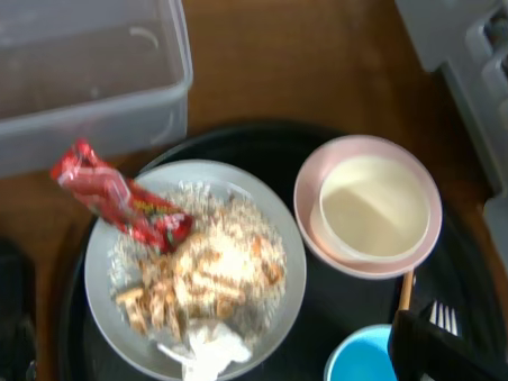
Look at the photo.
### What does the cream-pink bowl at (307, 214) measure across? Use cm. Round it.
12cm, roughly.

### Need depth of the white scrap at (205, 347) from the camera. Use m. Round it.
Estimated at 0.30m.

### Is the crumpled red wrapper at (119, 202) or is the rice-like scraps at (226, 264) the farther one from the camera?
That's the rice-like scraps.

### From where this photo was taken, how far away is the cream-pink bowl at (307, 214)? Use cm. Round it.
The camera is 30cm from the cream-pink bowl at (307, 214).

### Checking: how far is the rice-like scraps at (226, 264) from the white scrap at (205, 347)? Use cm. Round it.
They're about 7cm apart.

